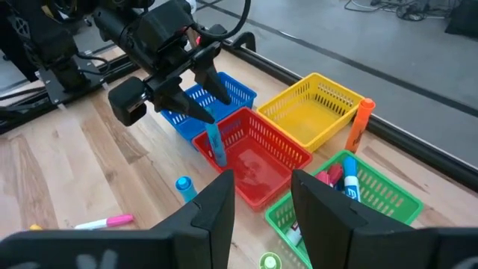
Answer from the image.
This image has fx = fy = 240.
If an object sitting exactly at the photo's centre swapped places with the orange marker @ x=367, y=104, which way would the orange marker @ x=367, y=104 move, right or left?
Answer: left
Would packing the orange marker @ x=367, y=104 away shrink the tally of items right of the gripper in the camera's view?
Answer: yes
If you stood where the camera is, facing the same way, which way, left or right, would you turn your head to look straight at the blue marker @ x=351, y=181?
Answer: right
